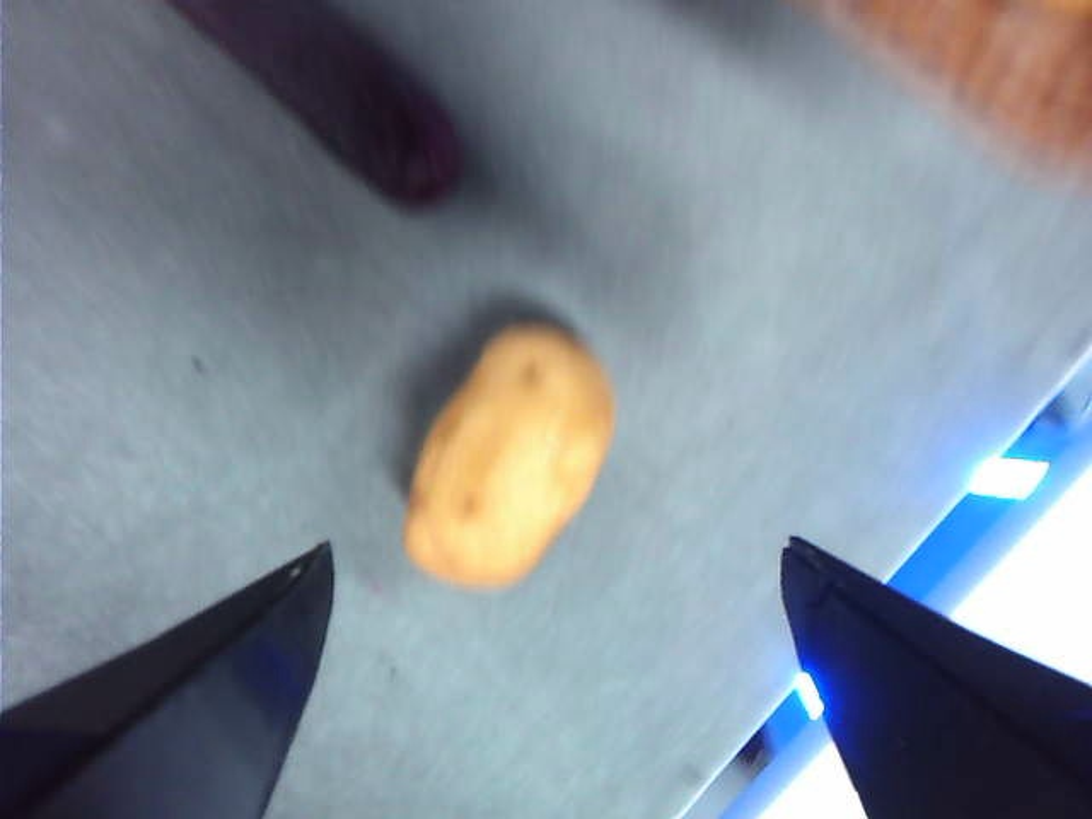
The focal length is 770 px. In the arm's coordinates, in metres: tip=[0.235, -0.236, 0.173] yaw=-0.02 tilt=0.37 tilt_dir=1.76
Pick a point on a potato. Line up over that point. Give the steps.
Potato: at (509, 454)
Where the gripper would land: (589, 493)
Error right in the image ~ -0.025 m
Error up in the image ~ 0.013 m
Image right, in the arm's axes = (cos(yaw), sin(yaw)) = (cos(-0.02), sin(-0.02)) = (1.000, -0.020)
Image up, in the arm's axes = (-sin(yaw), cos(yaw)) = (0.020, 1.000)
Move = error right * image right + error up * image up = -0.025 * (1.000, -0.020) + 0.013 * (0.020, 1.000) = (-0.025, 0.013) m
New position = tip + move = (0.235, -0.236) + (-0.025, 0.013) = (0.210, -0.223) m
Length of the move = sqrt((-0.025)**2 + 0.013**2) = 0.028 m
Lined up before the move (within 0.02 m)? 0.028 >= 0.02, so no
